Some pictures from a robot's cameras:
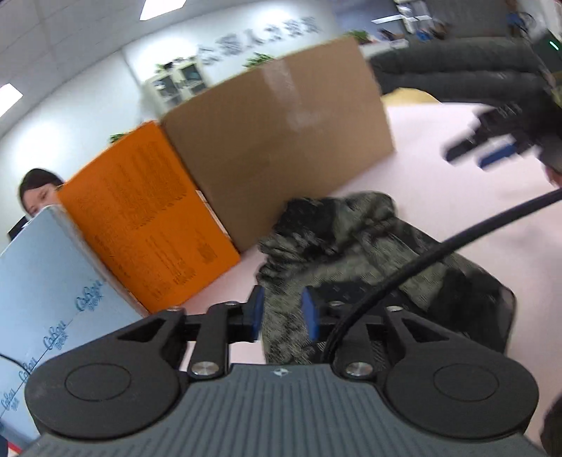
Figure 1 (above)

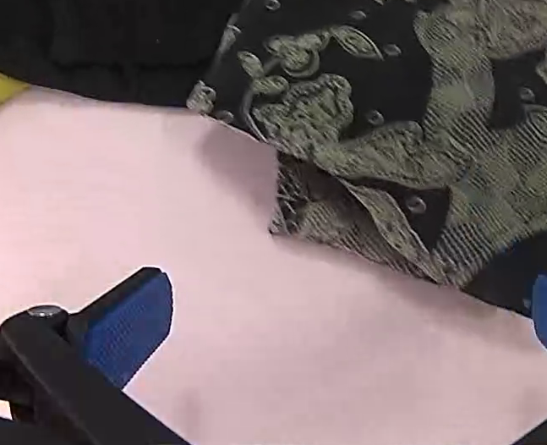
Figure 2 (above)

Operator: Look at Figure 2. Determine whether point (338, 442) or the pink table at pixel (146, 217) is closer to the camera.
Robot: That would be point (338, 442).
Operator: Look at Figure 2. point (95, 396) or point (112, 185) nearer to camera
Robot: It looks like point (95, 396) is nearer.
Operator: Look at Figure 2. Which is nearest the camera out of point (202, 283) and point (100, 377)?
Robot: Point (100, 377) is nearer the lens.
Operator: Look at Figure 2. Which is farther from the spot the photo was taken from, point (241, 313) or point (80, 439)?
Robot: Probably point (241, 313).
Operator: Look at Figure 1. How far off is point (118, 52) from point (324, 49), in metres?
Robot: Best guess: 4.39 meters.
